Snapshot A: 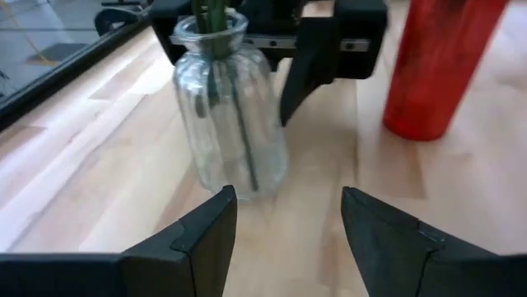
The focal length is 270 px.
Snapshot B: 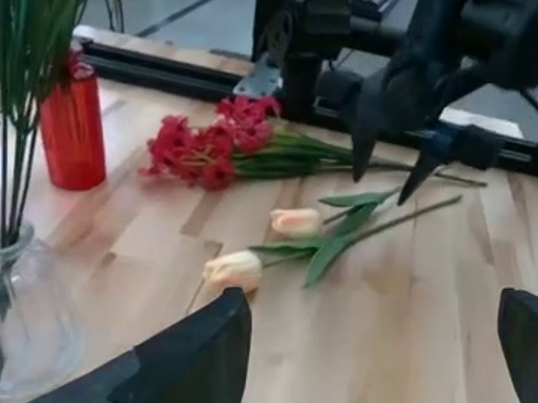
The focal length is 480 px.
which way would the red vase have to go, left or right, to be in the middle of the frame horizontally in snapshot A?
left

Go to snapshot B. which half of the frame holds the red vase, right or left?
left

